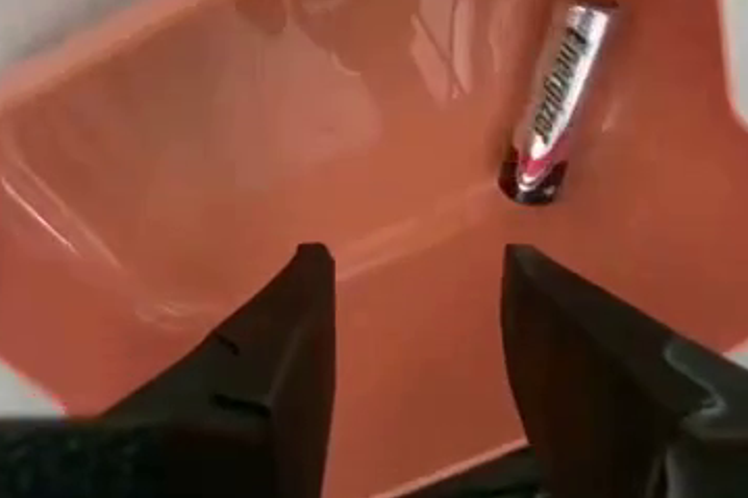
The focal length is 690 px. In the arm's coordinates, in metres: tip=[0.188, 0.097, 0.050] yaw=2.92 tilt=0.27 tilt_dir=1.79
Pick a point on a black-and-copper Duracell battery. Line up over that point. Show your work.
Black-and-copper Duracell battery: pixel (532, 169)
Spot straight below the gripper: (378, 81)
Error right in the image: about 0.039 m
Error up in the image: about -0.023 m
Image right, in the arm's axes = (cos(yaw), sin(yaw)) = (cos(2.92), sin(2.92)) = (-0.976, 0.220)
Image up, in the arm's axes = (-sin(yaw), cos(yaw)) = (-0.220, -0.976)
Move = error right * image right + error up * image up = 0.039 * (-0.976, 0.220) + (-0.023) * (-0.220, -0.976) = (-0.033, 0.031) m
Goal = tip + move = (0.188, 0.097) + (-0.033, 0.031) = (0.155, 0.128) m
Distance to move = sqrt((-0.033)^2 + 0.031^2) = 0.045 m
Already lined up (within 0.02 m)? 0.045 >= 0.02, so no
